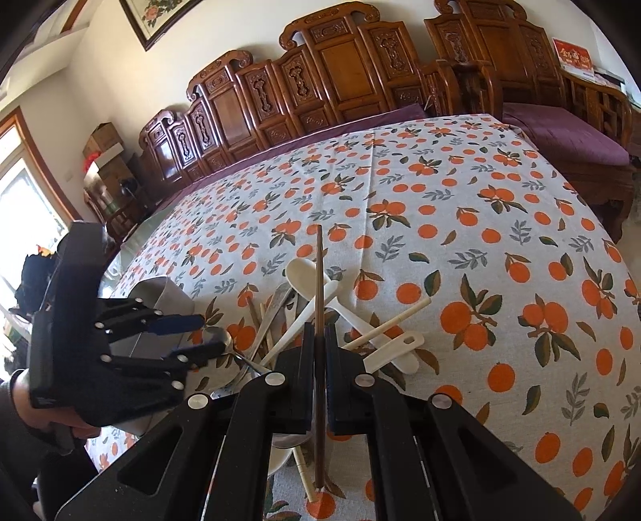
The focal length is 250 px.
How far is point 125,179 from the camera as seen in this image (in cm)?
140.1

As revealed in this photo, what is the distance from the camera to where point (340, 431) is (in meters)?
0.066

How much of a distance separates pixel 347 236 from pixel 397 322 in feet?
0.411

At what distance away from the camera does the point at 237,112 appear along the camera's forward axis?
3.749ft

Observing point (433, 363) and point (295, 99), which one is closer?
point (433, 363)

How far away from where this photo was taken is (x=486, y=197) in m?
0.227

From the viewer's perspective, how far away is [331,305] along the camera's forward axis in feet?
0.700

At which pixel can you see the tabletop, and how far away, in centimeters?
(481, 209), 22.0 centimeters

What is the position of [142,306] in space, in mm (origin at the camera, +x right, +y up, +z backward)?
(-170, -35, -192)

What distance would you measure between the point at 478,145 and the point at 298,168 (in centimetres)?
35.2

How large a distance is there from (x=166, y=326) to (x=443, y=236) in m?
0.276

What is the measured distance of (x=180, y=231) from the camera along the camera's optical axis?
533mm

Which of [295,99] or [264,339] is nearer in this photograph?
[264,339]

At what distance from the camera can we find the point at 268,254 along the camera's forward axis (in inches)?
12.13

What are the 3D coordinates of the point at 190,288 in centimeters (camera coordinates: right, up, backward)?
(-19.2, -2.7, -33.4)

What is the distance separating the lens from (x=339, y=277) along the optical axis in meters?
0.235

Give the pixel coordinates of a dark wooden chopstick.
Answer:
(319,281)

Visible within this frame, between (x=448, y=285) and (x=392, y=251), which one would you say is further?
(x=392, y=251)

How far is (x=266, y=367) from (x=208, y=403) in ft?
0.443
